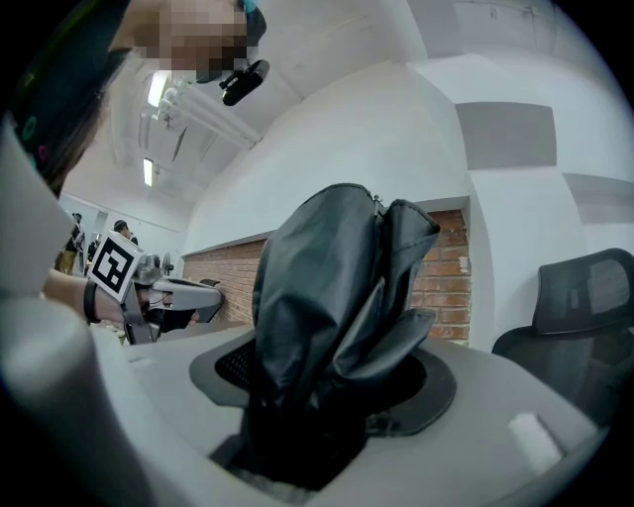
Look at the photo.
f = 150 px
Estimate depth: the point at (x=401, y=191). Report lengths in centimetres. 48.4 centimetres from the camera.
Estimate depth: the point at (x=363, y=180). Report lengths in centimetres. 58.9 centimetres from the camera.
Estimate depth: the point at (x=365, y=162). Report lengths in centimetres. 60.3 centimetres from the camera.
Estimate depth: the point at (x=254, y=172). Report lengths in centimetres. 133.7 centimetres from the camera.
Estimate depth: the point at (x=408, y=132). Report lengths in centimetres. 50.2 centimetres from the camera.
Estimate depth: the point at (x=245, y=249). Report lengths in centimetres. 128.5 centimetres from the camera.
